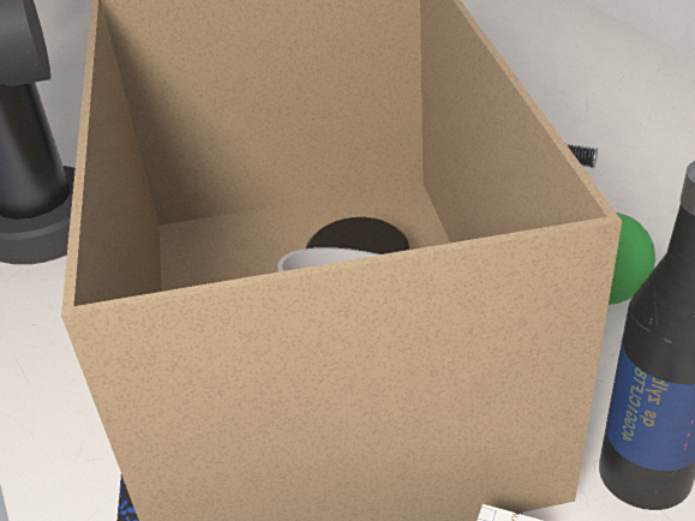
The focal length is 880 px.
Operator: the depth at the bottle at pixel (677, 346)? Give it in cm. Roughly is fine. Don't use digits.
Robot: Forty-six centimetres.
Operator: how far away is point (161, 107) from the bottle at pixel (677, 346)
Give it in cm. Roughly is fine. Don't use digits.
Robot: Forty-seven centimetres.
Operator: Tell me if point (352, 138) is beyond 140 centimetres from the camera.
Robot: No.
Operator: Point (161, 107) — depth? Give it in cm. Roughly is fine. Don't use digits.
Robot: Seventy-four centimetres.
Operator: What's the distance to point (691, 415) from the camera position? Give it in cm. Roughly is fine. Don't use digits.
Robot: Forty-nine centimetres.
Operator: How much is the distance from point (400, 199) to point (663, 319)? Give it in cm. Roughly is fine. Don't use digits.
Robot: Thirty-nine centimetres.
Operator: What's the range from the camera to point (400, 199)? Give it in cm. Roughly is fine. Don't use digits.
Robot: Eighty-two centimetres.
Operator: Distance from point (544, 355) to point (352, 138)? Give it in cm. Roughly is fine. Don't use digits.
Robot: Thirty-eight centimetres.
